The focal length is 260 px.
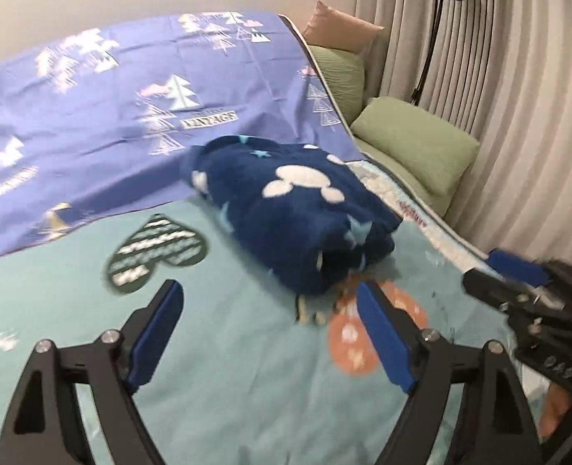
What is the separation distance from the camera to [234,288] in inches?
11.28

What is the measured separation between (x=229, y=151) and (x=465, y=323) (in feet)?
1.456

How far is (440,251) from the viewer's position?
498 mm

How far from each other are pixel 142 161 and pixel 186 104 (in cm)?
25.1

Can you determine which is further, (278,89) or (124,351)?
(278,89)

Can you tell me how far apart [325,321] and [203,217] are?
237mm

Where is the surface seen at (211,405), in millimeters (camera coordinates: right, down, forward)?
(-62, 155, 183)

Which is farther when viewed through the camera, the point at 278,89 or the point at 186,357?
the point at 278,89

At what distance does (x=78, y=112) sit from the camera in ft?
1.648

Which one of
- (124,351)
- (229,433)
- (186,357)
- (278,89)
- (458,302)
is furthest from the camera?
(278,89)

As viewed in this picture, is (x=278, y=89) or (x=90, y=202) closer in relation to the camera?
(x=90, y=202)

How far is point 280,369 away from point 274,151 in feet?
0.984

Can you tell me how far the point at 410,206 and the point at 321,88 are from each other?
585 mm

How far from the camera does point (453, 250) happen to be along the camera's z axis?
53.1 centimetres

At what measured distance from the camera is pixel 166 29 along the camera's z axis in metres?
0.653

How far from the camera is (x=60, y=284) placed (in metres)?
0.232

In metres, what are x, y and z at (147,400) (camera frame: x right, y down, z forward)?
(-0.122, 0.157, 0.171)

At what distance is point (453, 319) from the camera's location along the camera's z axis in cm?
29.9

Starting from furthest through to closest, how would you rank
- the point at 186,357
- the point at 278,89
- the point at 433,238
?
the point at 278,89
the point at 433,238
the point at 186,357

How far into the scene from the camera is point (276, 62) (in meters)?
0.818

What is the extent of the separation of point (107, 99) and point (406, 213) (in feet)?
2.935

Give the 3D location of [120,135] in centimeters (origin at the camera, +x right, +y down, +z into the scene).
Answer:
(-41.8, -24.2, 51.7)

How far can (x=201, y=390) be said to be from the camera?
0.192 m
